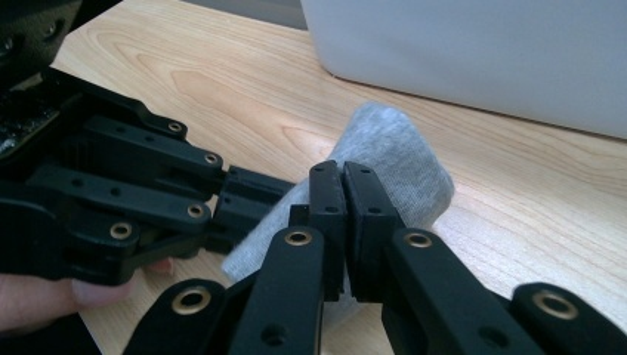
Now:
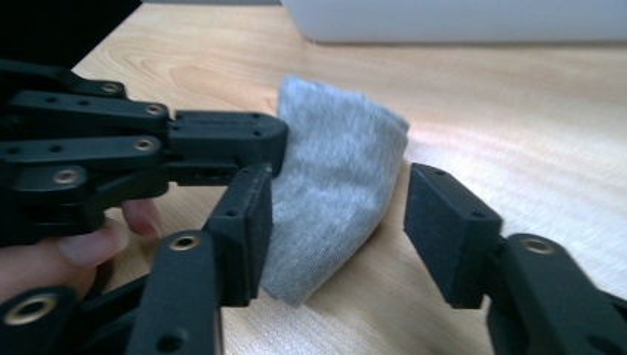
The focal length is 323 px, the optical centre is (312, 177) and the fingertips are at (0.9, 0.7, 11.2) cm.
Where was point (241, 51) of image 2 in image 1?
[254, 68]
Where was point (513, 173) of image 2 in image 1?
[529, 248]
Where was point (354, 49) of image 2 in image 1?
[375, 92]
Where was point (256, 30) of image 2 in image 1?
[270, 49]
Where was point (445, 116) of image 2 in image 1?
[465, 179]
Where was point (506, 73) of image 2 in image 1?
[522, 147]
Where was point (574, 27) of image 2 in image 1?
[587, 119]
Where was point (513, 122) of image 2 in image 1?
[528, 197]
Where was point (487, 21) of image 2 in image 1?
[511, 97]
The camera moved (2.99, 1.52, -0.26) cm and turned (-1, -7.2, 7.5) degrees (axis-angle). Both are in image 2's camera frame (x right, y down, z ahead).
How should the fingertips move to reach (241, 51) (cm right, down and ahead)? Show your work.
Same point in image 1: (254, 68)
Lens distortion: small
Without the rotation = (254, 68) rotated by (1, 7.2, -7.5) degrees = (281, 69)
Parallax in x = 281 - 241 = 40 px
Pixels from centre = 281 - 312 = -31 px
Depth = (focal length × move right - pixels from centre × move ahead) / parallax = (323 × 2.99 - (-31) × (-0.26)) / 40 = (965.77 - 8.06) / 40 = 957.71 / 40 = 23.9 cm
Right of the camera = (x - centre x) × depth / focal length = (241 - 312) × 23.9 / 323 = -5.3 cm
Down from the camera = (y - centre y) × depth / focal length = (51 - 177) × 23.9 / 323 = -9.3 cm
From the fingertips = (right, down, depth) - fingertips = (-5.3, -9.3, 23.9) - (0.9, 0.7, 11.2) = (-6.2, -10.0, 12.7) cm
Between the fingers? no
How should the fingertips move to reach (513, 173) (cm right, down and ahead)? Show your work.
Same point in image 1: (529, 248)
Lens distortion: small
Without the rotation = (529, 248) rotated by (1, 7.2, -7.5) degrees = (601, 215)
Parallax in x = 601 - 513 = 88 px
Pixels from centre = 601 - 312 = 289 px
Depth = (focal length × move right - pixels from centre × move ahead) / parallax = (323 × 2.99 - 289 × (-0.26)) / 88 = (965.77 - (-75.14)) / 88 = 1040.91 / 88 = 11.8 cm
Right of the camera = (x - centre x) × depth / focal length = (513 - 312) × 11.8 / 323 = 7.3 cm
Down from the camera = (y - centre y) × depth / focal length = (173 - 177) × 11.8 / 323 = -0.1 cm
From the fingertips = (right, down, depth) - fingertips = (7.3, -0.1, 11.8) - (0.9, 0.7, 11.2) = (6.4, -0.8, 0.6) cm
Between the fingers? no
